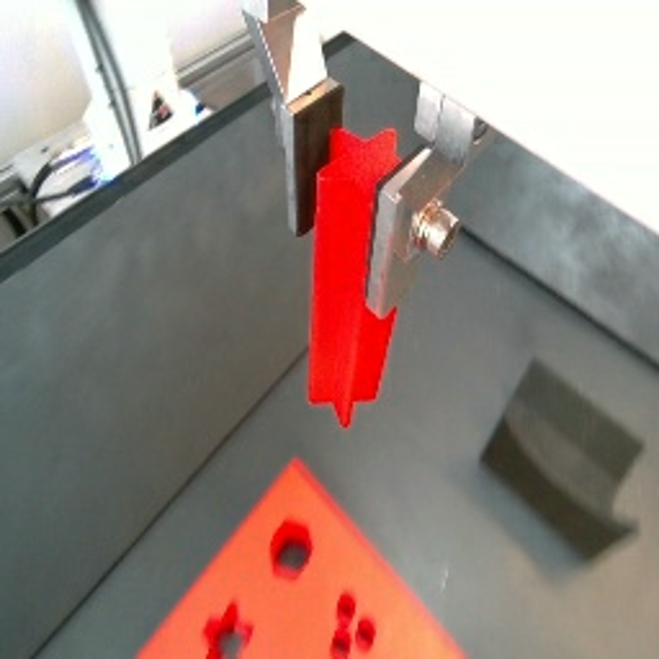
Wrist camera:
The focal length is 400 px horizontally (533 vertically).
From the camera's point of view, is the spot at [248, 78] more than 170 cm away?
no
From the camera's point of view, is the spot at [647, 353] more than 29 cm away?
yes
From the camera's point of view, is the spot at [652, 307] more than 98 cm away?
no
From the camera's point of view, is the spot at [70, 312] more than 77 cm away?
no
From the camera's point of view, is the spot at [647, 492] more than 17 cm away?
yes
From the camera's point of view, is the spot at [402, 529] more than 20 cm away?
yes
